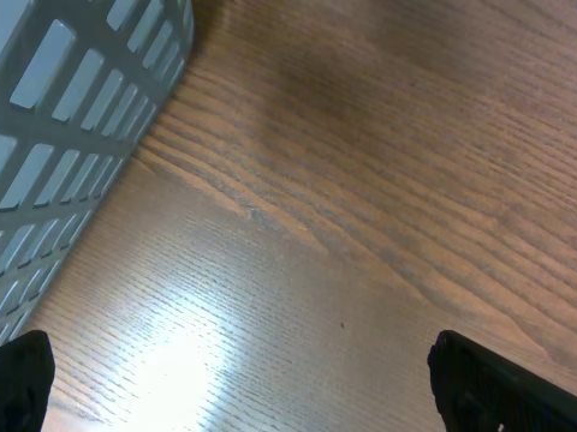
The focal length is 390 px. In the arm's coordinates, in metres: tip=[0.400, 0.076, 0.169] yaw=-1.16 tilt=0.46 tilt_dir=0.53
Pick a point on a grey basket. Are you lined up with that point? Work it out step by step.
Grey basket: at (24, 166)
Spot straight below the gripper: (251, 264)
Offset right in the picture ≈ -0.075 m
Offset up in the picture ≈ 0.050 m
Picture right, in the arm's axes = (cos(yaw), sin(yaw)) = (cos(-1.16), sin(-1.16)) = (0.399, -0.917)
Picture up, in the arm's axes = (-sin(yaw), cos(yaw)) = (0.917, 0.399)
Move = offset right × picture right + offset up × picture up = -0.075 × (0.399, -0.917) + 0.050 × (0.917, 0.399) = (0.016, 0.089) m
Goal = tip + move = (0.400, 0.076) + (0.016, 0.089) = (0.416, 0.165) m
Length of the move = √(0.016² + 0.089²) = 0.090 m
Lined up (within 0.02 m)? 0.090 ≥ 0.02, so no
